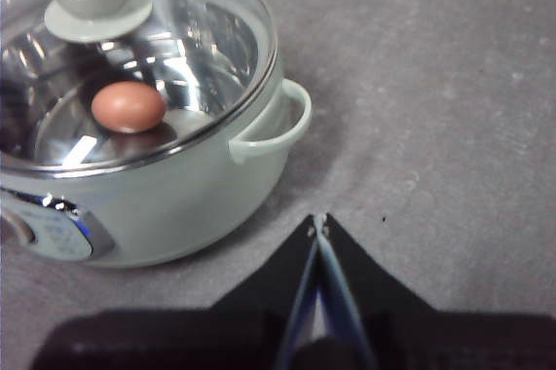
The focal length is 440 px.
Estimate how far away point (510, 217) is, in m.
0.385
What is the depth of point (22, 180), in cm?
24.7
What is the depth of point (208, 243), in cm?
33.9
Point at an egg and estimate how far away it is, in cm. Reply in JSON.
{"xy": [129, 106], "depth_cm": 35.8}
